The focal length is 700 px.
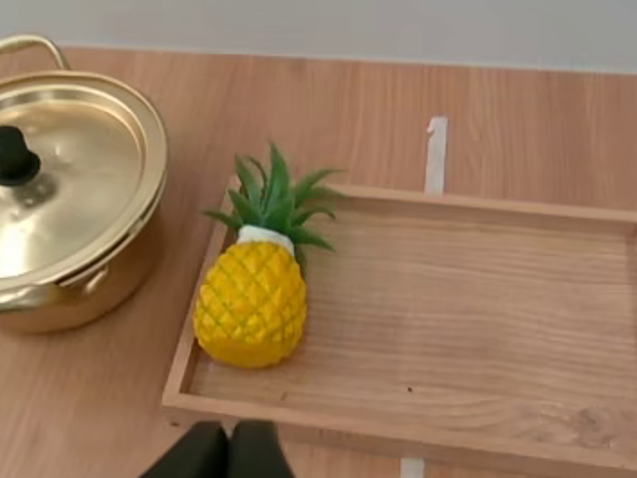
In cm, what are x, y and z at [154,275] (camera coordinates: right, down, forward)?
(-10.4, 2.3, 44.0)

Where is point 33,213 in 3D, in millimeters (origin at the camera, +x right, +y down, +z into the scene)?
(-154, -14, 376)

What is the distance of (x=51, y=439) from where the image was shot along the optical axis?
0.377 meters

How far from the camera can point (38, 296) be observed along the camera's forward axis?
12.96 inches

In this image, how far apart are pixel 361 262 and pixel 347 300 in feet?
0.092

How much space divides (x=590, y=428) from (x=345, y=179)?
22.0 centimetres

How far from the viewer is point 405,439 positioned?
1.123ft

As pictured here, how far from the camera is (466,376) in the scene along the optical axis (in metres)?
0.377

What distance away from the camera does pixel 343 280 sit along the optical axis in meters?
0.418

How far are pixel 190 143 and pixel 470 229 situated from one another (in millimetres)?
210

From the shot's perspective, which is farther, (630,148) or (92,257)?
(630,148)

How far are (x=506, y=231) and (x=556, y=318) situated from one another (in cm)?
6.4

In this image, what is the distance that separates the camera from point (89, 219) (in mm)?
375

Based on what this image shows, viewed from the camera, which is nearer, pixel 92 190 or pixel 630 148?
pixel 92 190

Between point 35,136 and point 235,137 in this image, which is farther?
point 235,137

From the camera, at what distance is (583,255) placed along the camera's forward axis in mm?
418

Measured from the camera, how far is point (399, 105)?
51.6 cm

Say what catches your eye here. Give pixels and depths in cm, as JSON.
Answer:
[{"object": "small yellow pineapple", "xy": [255, 296], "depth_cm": 34.7}, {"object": "wooden tray", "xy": [506, 330], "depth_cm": 39.1}, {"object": "golden pot", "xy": [22, 206], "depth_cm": 37.9}, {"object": "black knob", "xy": [6, 152], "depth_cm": 37.4}]
